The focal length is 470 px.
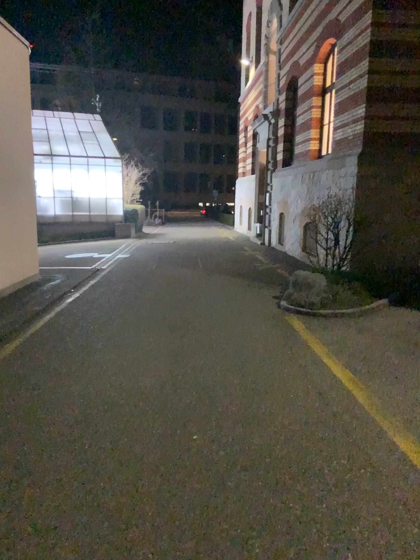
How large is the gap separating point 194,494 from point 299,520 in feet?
1.79

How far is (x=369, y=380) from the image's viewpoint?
12.7 ft

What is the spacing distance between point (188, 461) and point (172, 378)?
4.23ft

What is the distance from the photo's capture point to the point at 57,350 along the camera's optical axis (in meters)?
4.72

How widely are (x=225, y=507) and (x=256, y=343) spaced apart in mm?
2642

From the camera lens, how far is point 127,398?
3.60 meters

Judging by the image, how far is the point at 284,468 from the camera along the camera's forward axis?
2643mm

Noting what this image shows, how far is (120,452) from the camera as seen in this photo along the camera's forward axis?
2.83m

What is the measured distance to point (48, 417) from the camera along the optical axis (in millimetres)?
3309

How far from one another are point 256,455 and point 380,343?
250 cm

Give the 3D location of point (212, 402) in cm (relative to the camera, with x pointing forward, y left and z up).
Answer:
(351, -2, -97)

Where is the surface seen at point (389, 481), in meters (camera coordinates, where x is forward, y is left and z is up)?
(2.50, -0.97, -1.11)

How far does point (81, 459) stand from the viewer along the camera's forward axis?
9.07 ft

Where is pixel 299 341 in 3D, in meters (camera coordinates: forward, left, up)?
(4.91, -0.96, -0.71)

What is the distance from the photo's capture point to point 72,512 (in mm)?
2291

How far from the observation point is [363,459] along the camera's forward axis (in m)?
2.71

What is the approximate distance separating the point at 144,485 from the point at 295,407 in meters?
1.35
